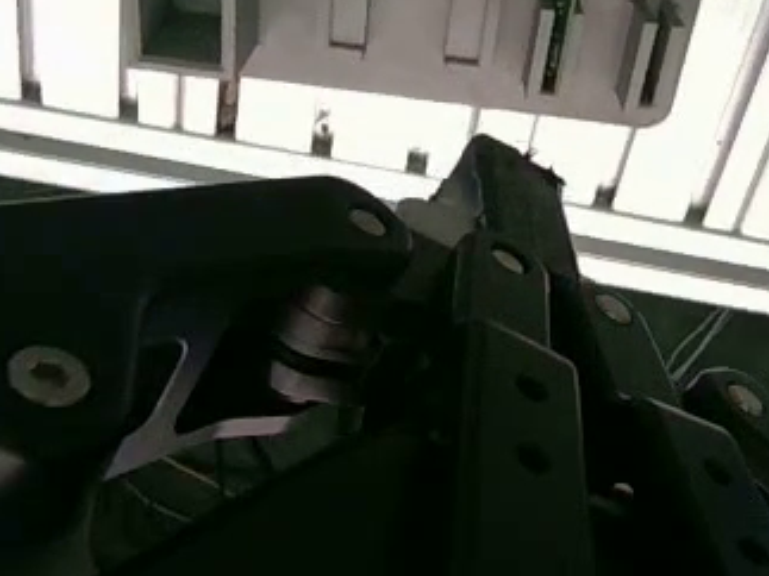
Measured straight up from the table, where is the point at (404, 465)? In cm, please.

It's 28.6 centimetres up.

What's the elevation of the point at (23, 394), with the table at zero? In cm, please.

Its height is 29.6 centimetres.

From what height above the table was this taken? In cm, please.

It's 34.9 centimetres up.

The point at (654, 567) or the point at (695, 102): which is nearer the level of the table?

It's the point at (695, 102).

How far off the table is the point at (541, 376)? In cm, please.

Its height is 27.4 centimetres.

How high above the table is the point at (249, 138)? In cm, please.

It's 0.0 centimetres up.

